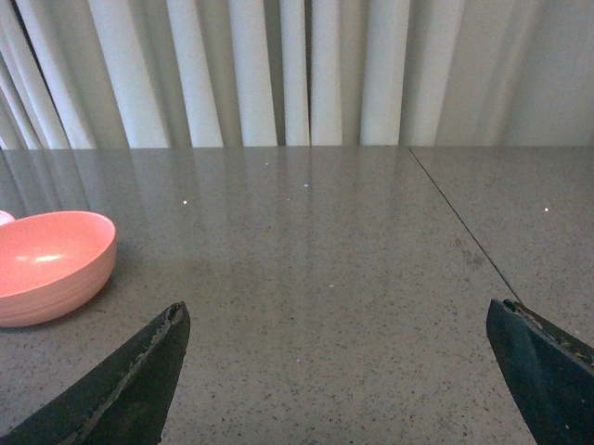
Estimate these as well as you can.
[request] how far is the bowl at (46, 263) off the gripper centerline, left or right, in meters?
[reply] About 0.264 m to the left.
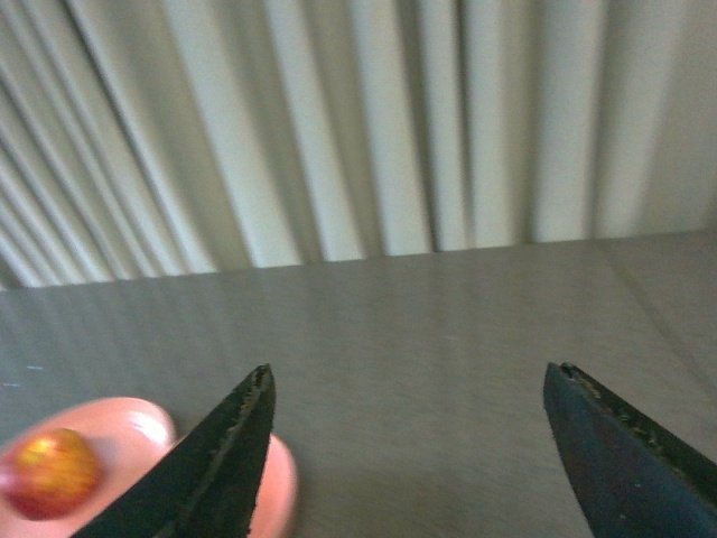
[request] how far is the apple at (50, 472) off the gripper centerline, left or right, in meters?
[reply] About 0.279 m to the left.
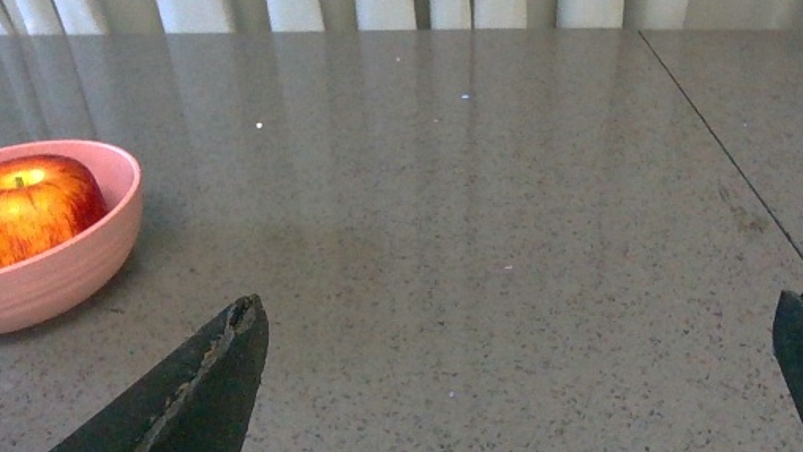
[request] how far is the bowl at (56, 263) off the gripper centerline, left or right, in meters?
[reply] About 0.188 m to the left.
